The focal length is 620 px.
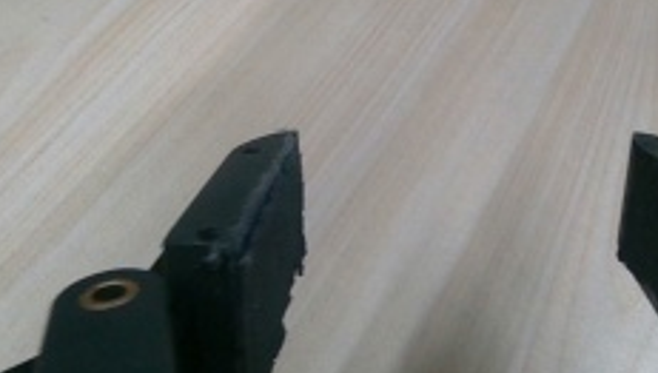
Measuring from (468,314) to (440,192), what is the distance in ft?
0.10

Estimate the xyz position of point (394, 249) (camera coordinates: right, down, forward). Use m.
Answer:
(0.016, 0.015, 0.146)

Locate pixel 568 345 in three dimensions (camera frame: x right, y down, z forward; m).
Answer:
(0.053, 0.035, 0.133)

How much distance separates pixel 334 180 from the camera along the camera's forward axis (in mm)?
156

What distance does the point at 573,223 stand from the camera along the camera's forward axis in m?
0.15

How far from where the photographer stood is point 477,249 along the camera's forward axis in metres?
0.14

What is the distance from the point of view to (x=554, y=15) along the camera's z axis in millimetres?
179

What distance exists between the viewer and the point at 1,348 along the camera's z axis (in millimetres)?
140

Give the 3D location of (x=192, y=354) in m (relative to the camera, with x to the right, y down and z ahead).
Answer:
(-0.015, 0.019, 0.075)

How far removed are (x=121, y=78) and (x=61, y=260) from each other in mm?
52

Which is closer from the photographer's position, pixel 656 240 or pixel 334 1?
pixel 656 240

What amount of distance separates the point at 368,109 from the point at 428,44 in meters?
0.03

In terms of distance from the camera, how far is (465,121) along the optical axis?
0.16 metres

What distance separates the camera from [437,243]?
0.15 m

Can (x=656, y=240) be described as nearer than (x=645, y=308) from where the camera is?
Yes

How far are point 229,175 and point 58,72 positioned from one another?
0.353ft

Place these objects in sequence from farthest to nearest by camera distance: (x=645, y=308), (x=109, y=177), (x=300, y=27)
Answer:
1. (x=300, y=27)
2. (x=109, y=177)
3. (x=645, y=308)

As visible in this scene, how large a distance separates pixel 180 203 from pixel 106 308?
87 mm

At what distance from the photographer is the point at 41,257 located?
0.15 m

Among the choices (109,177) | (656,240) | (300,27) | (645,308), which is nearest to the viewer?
(656,240)

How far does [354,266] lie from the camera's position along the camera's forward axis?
0.475 ft

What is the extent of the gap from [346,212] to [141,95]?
0.211 feet
